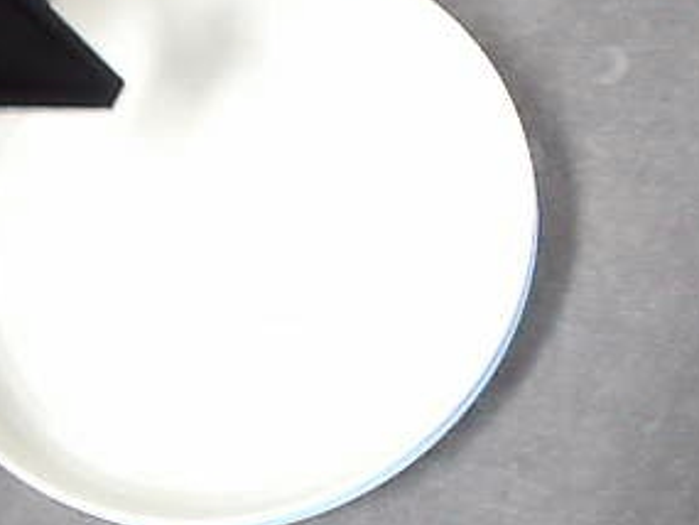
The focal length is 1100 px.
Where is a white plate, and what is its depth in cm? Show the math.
Position in the image: (204, 305)
Edge pixels: (7, 467), (444, 12)
Apparent size = √((444 - 7)² + (467 - 12)²) = 631 px
Real size ≈ 20.6 cm
Distance = focal length × real size / apparent size = 1100 × 20.6 / 631 = 35.9 cm
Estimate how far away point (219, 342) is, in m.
0.366
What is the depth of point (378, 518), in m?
0.342
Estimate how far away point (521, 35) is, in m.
0.389
